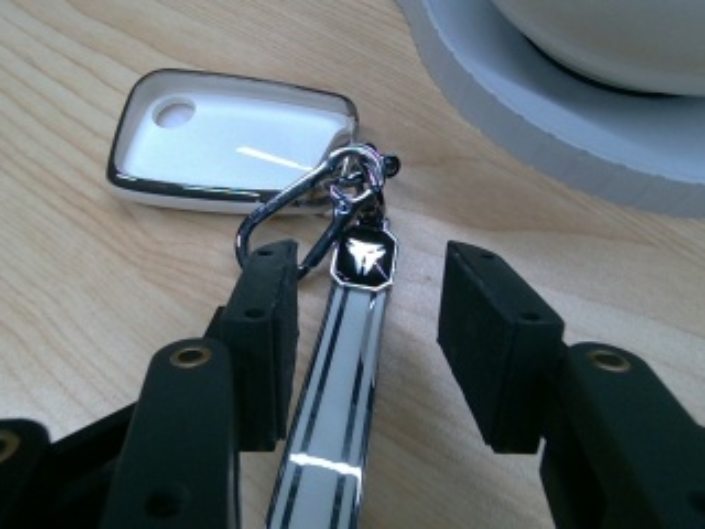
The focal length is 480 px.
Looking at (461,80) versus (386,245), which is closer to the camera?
(386,245)

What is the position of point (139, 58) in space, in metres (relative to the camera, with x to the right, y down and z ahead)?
(-0.074, -0.072, 0.163)

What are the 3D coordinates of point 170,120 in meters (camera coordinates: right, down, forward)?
(-0.053, -0.042, 0.136)

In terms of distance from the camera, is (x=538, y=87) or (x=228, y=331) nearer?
(x=228, y=331)

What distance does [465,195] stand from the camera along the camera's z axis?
0.470ft

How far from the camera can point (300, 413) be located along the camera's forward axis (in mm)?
99

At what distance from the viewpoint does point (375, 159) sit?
123 millimetres

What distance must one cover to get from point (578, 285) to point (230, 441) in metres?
0.110

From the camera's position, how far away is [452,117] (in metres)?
0.155

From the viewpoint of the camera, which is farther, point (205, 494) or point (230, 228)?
point (230, 228)

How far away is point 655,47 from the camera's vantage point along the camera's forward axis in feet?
0.337

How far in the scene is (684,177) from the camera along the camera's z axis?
0.131 m

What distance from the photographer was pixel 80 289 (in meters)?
0.128

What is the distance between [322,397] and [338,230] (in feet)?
0.141

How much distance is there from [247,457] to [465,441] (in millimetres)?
52

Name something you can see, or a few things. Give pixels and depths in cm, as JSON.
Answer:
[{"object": "key fob", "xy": [228, 139], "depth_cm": 13.4}]

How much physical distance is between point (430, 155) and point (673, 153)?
66 mm

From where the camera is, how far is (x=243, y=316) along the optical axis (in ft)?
0.242
